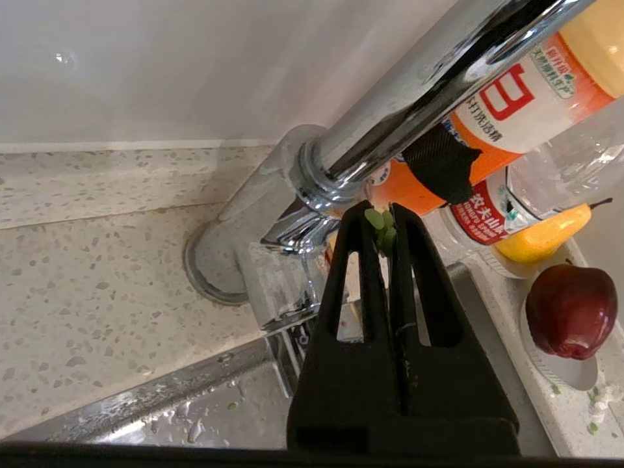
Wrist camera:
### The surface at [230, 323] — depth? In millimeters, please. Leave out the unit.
238

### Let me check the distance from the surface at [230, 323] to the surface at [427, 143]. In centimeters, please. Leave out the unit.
14.4

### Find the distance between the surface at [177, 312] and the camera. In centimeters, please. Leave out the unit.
22.9

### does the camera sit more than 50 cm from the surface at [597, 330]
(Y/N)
N

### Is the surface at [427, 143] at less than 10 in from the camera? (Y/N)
Y

